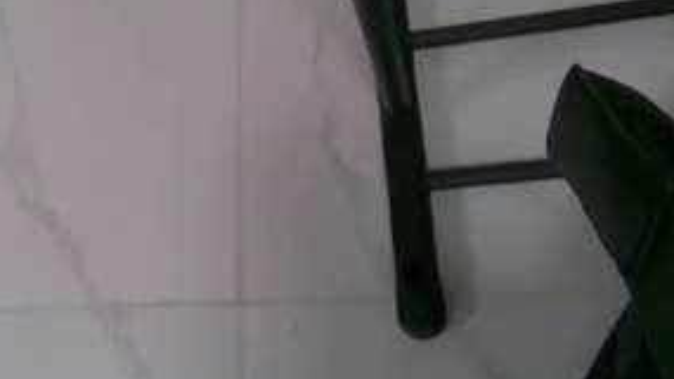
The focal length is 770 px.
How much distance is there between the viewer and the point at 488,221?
2.388 feet

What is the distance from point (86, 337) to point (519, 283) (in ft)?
1.333

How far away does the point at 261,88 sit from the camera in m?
0.793

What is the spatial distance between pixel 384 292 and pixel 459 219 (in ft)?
0.312

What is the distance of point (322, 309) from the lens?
727mm

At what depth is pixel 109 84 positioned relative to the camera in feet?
2.687

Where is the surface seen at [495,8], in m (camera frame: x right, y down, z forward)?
(0.152, -0.178, 0.777)

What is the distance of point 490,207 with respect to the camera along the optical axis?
2.397ft

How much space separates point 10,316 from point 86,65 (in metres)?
0.284

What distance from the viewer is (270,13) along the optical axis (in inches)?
32.05

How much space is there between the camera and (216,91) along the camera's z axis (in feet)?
2.620

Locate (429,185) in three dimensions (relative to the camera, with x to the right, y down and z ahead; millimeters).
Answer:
(81, -5, 734)

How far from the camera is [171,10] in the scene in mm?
832

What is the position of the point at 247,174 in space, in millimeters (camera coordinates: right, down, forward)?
(-90, -16, 770)

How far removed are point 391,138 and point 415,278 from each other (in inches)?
5.04

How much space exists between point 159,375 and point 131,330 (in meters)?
0.052

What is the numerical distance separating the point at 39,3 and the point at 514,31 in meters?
0.532

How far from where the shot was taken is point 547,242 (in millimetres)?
717
